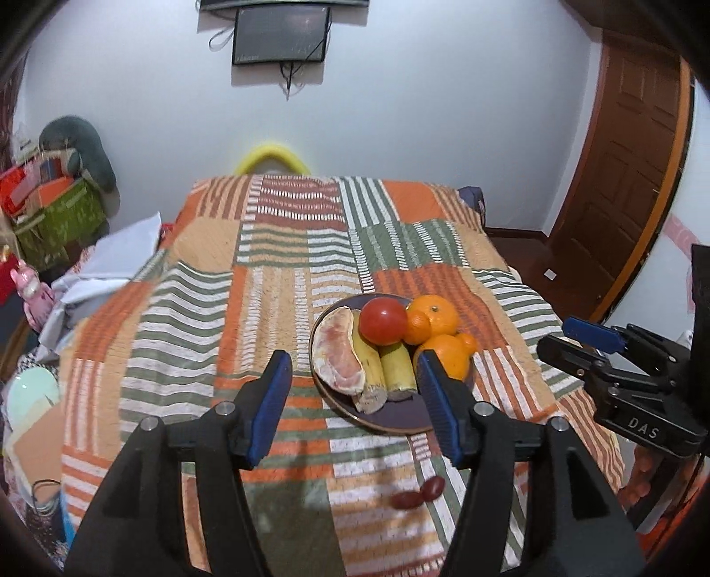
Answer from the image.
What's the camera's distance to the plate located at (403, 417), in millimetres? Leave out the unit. 243
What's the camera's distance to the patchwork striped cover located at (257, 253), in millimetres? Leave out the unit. 413
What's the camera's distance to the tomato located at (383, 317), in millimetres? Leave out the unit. 254
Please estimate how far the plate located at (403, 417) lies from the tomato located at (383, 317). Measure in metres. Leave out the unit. 0.102
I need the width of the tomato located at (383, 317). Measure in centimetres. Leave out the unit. 4.6
